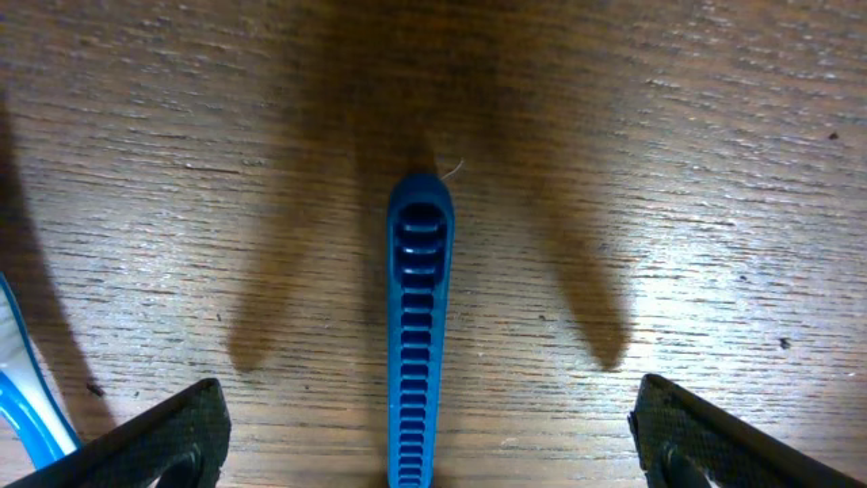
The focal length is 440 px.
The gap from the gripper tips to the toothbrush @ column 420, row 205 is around 0.049 m.
